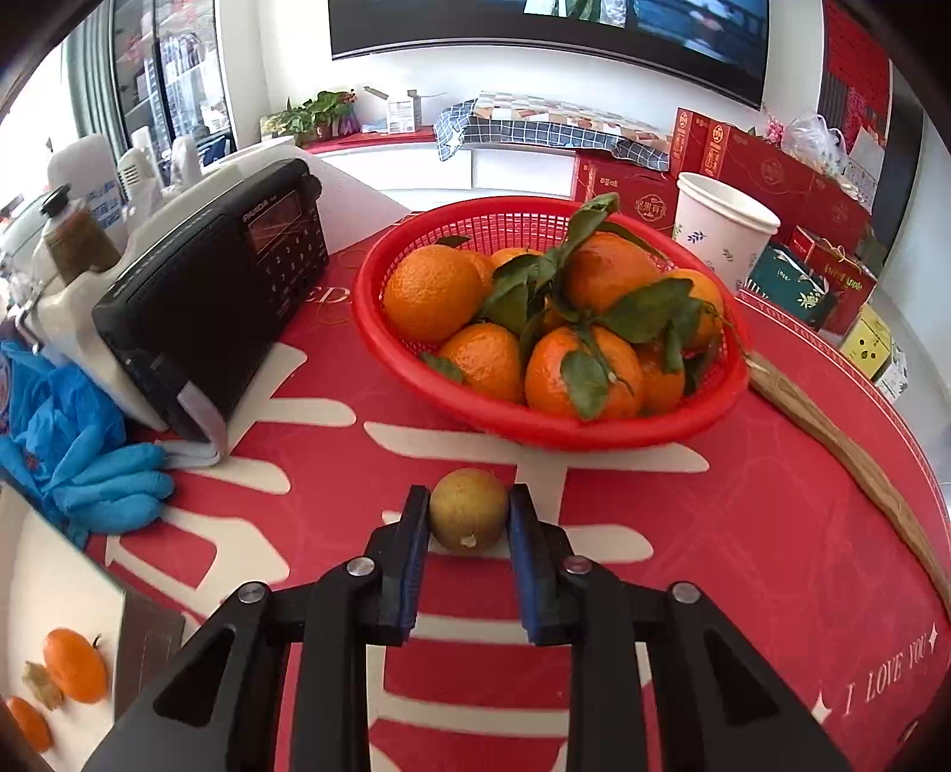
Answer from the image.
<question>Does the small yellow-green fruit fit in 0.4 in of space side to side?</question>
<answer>No.</answer>
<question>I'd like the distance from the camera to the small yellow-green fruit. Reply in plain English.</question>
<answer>Close to 4.1 in.</answer>
